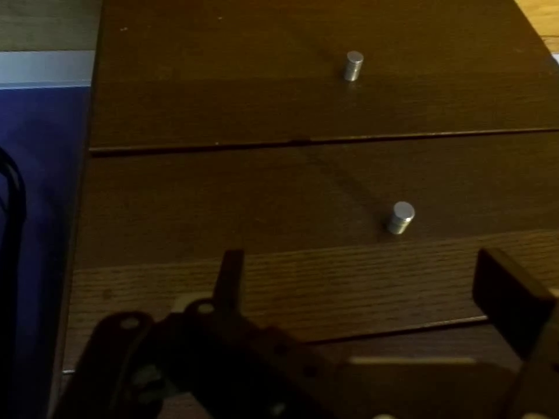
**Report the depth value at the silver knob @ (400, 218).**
About 0.225 meters

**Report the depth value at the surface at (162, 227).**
About 0.229 meters

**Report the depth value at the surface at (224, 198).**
About 0.241 meters

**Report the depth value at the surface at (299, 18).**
About 0.329 meters

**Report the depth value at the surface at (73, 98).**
About 0.773 meters

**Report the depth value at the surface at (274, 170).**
About 0.253 meters

